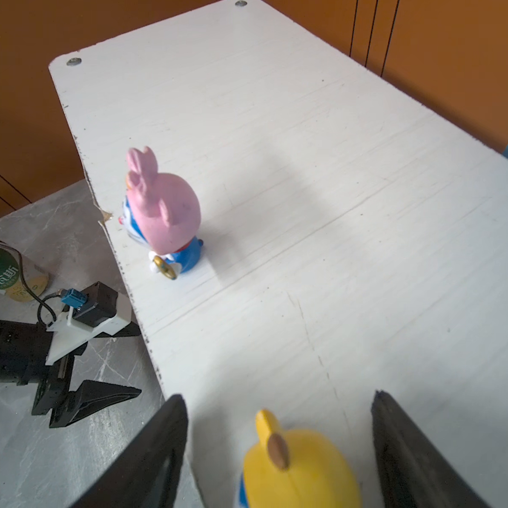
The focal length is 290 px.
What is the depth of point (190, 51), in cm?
23.6
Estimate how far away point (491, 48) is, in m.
0.304
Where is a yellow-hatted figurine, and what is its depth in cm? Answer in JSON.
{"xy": [297, 473], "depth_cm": 6.0}
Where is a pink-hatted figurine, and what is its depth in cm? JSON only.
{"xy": [161, 205], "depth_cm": 9.4}
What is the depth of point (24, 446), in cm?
40.8
